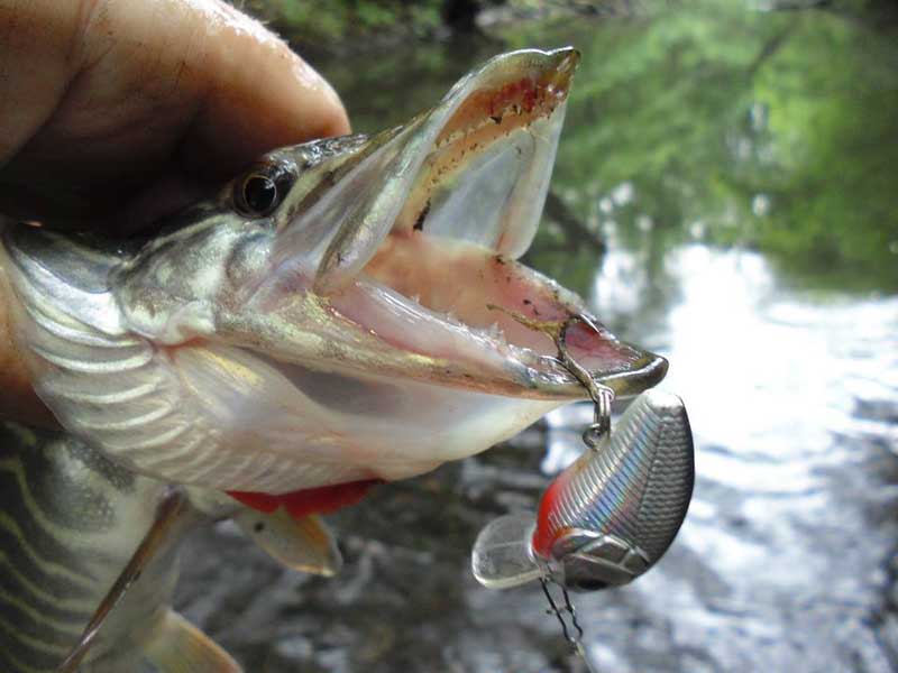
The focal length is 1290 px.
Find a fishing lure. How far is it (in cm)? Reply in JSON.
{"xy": [599, 504], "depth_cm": 22.6}
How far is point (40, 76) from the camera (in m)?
0.29
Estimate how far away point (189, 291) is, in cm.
25.9
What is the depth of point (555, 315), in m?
0.25
